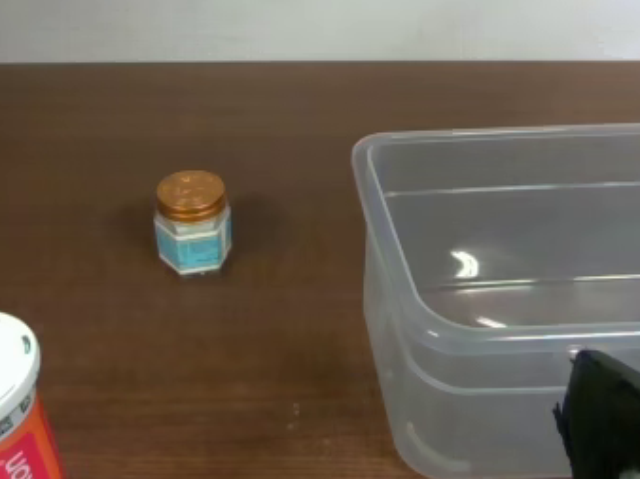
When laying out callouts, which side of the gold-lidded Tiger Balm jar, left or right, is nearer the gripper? right
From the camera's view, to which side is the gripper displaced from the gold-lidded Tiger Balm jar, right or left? right
